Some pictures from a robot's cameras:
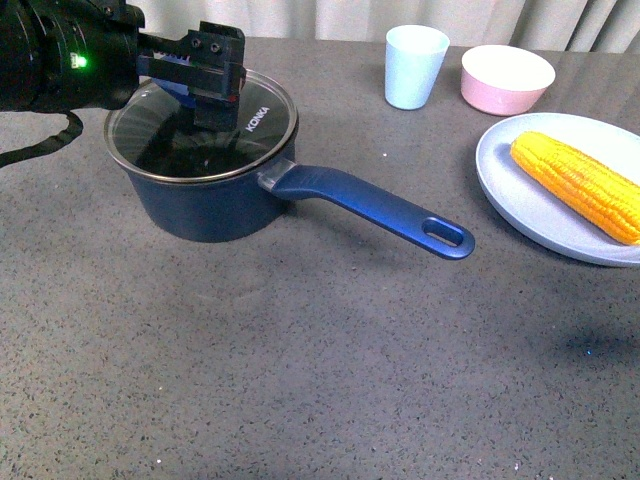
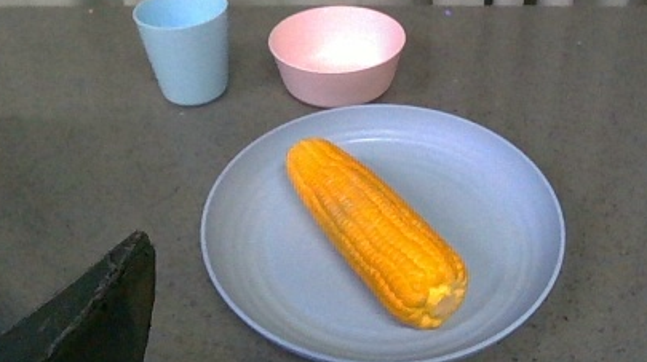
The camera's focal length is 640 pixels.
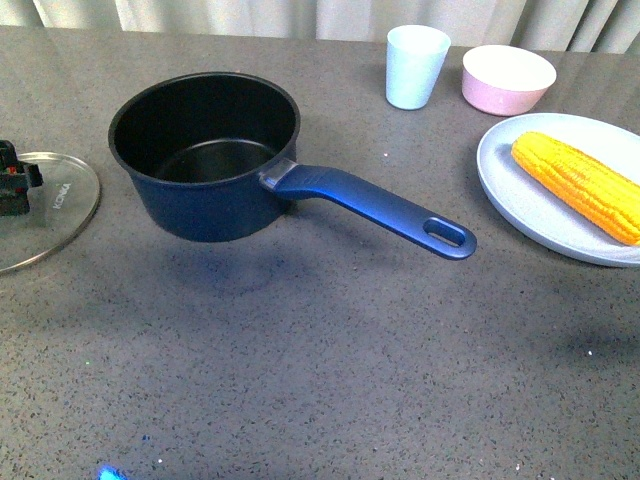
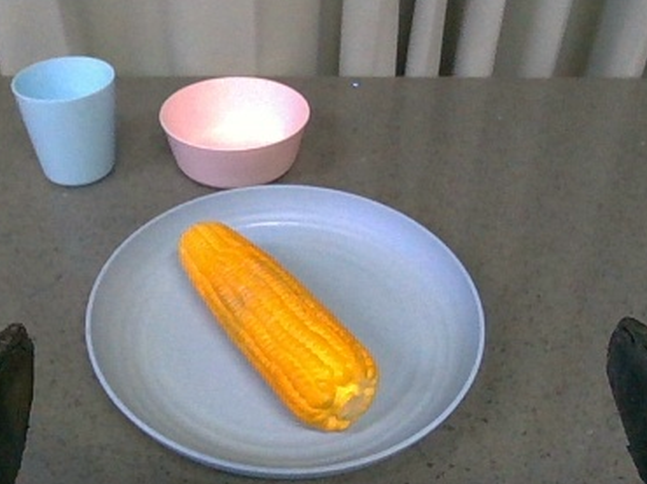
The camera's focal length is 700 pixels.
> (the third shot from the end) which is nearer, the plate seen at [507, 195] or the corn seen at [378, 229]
The corn is nearer.
